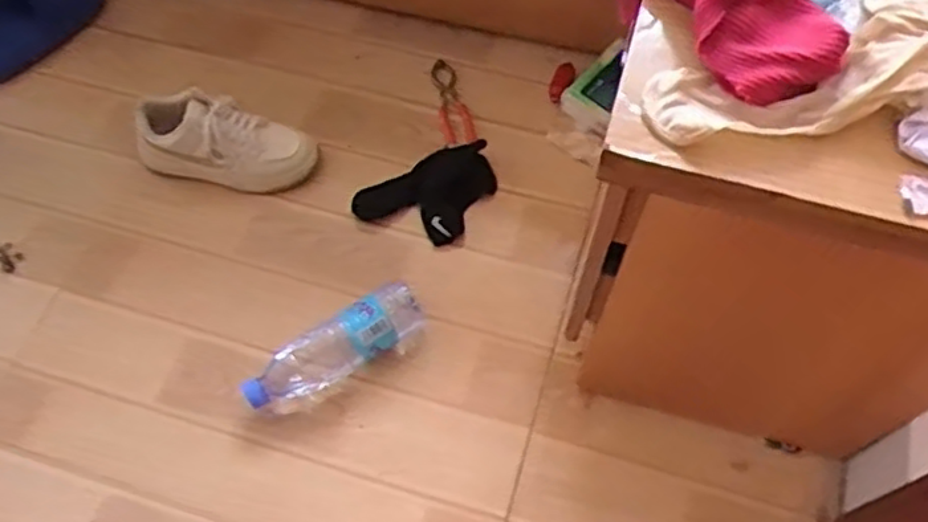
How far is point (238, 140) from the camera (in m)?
0.993
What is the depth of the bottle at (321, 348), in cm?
89.0
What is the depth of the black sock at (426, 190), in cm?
102.5
